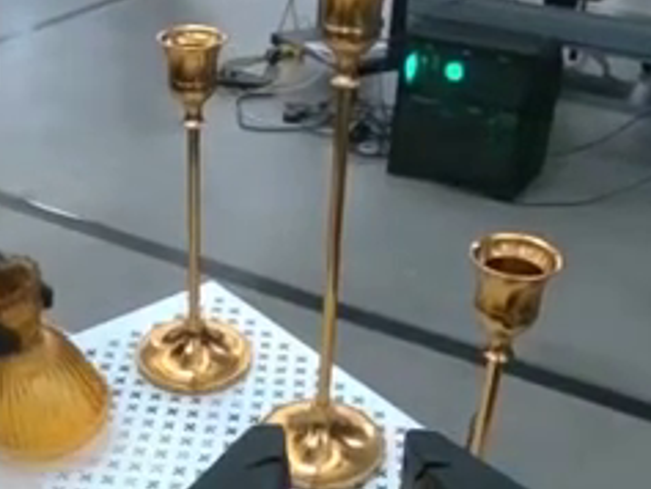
Is pixel 627,320 at less than 1.3 m from the camera? (Y/N) -> N
Camera-to-pixel 633,289 range, in m? Just the number. -> 2.44
Give me the depth of pixel 630,39. Use m. Just the number. -> 2.80
What's the camera depth reading for pixel 122,364, in m? Just the number. -> 0.50
